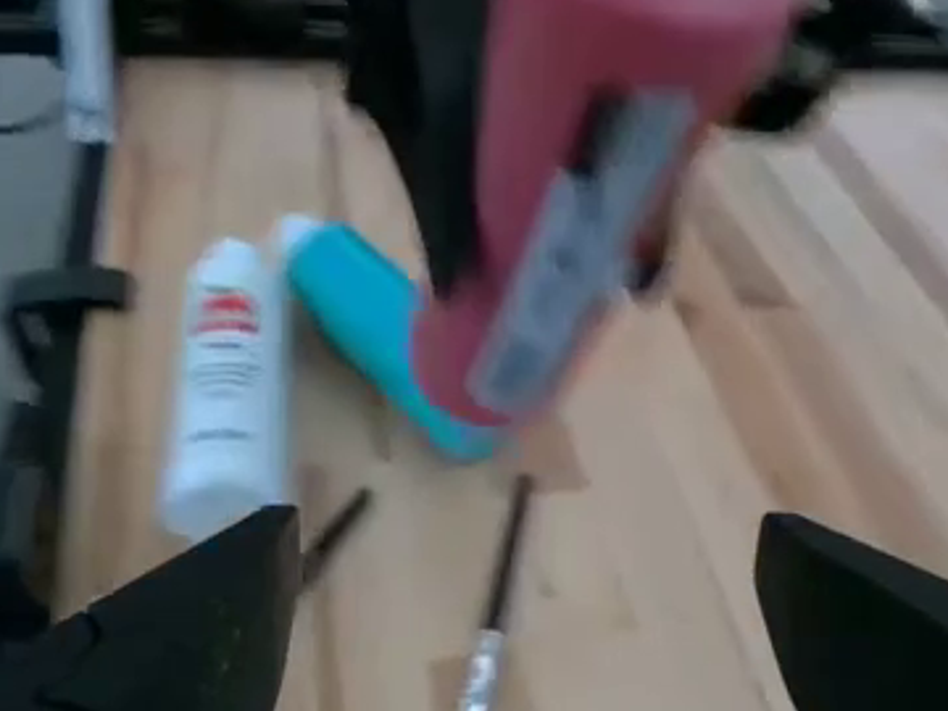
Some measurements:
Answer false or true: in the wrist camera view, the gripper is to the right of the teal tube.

True.

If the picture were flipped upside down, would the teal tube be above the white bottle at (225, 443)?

No.

